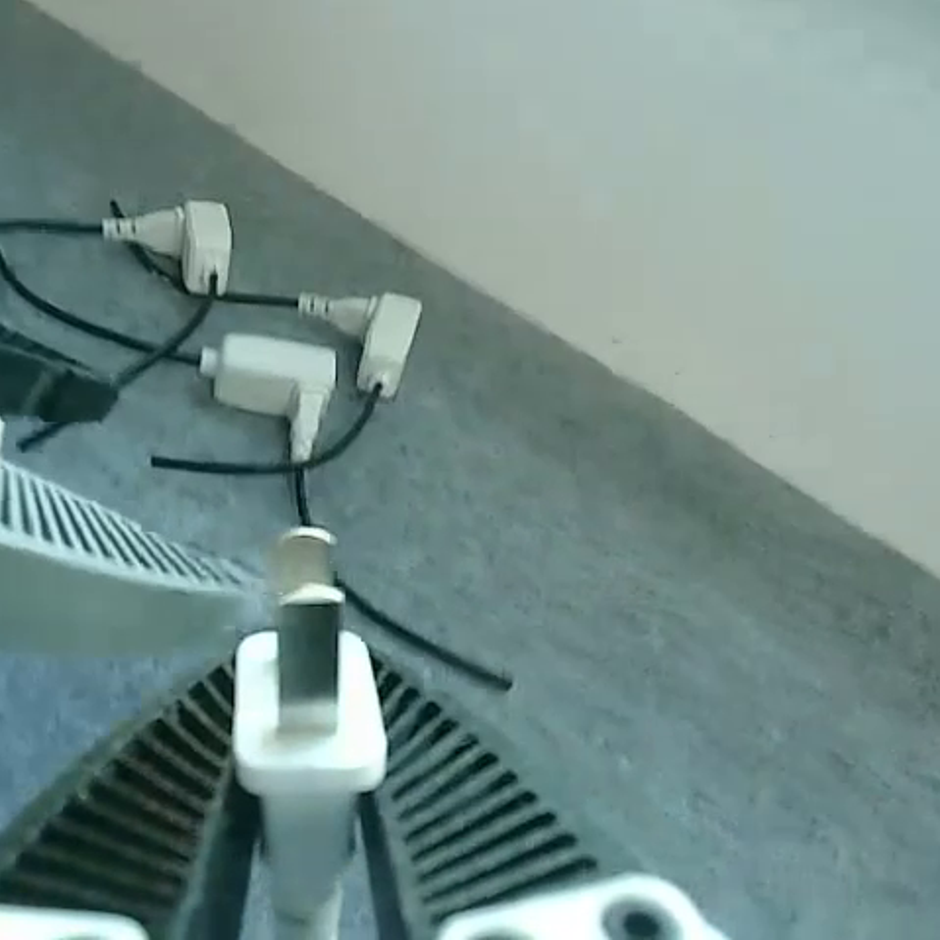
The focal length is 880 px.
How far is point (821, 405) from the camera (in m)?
0.442
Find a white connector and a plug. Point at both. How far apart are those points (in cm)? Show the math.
White connector: pixel (263, 375), depth ≈ 36.7 cm
Plug: pixel (385, 320), depth ≈ 41.0 cm
Offset in the image plane ≈ 5.9 cm
Depth offset = 41.0 - 36.7 = 4.3 cm
Distance = √(offset in the image plane² + depth offset²) = √(5.9² + 4.3²) = 7.3 cm
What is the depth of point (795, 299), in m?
0.424
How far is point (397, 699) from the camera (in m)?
0.108
